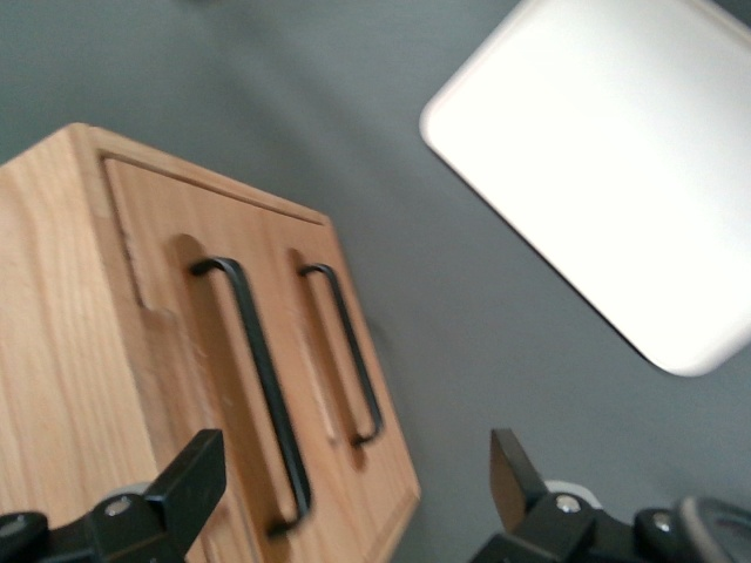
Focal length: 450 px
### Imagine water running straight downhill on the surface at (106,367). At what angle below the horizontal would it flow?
2°.

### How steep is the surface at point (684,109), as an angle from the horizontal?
0°.

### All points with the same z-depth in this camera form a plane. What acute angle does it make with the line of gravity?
71°.

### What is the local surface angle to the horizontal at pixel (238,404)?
89°.

